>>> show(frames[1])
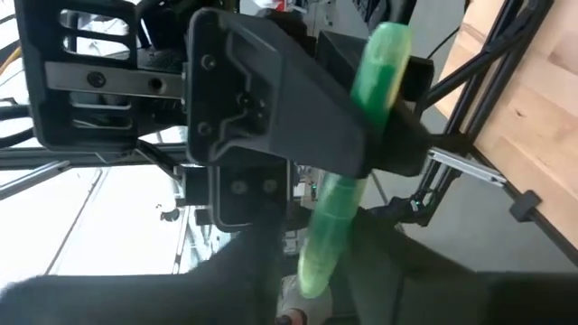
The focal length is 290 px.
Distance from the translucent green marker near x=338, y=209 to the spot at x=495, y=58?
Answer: 56.9 cm
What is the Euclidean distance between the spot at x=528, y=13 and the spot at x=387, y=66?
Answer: 58.5 cm
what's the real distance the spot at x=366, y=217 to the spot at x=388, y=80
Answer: 4.1 cm
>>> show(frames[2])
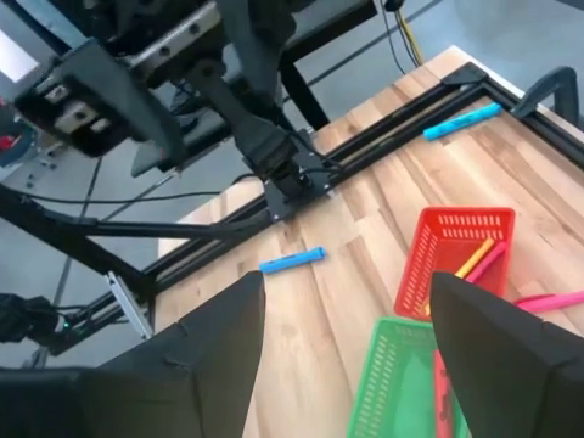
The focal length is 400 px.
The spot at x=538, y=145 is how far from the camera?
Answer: 54.0 cm
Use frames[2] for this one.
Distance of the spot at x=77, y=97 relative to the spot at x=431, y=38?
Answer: 259.6 cm
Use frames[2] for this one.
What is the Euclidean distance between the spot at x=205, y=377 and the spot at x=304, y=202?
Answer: 65.1 cm
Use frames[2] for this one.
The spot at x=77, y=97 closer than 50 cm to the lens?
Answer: yes
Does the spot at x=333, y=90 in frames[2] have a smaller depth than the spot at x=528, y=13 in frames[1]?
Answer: no
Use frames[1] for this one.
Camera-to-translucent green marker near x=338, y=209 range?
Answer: 8.3 cm
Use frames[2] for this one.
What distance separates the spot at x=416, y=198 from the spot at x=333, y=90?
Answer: 214.8 cm
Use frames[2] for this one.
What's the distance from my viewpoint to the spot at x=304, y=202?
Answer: 70.9 cm
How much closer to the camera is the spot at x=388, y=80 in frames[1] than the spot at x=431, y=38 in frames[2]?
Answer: 231.1 cm
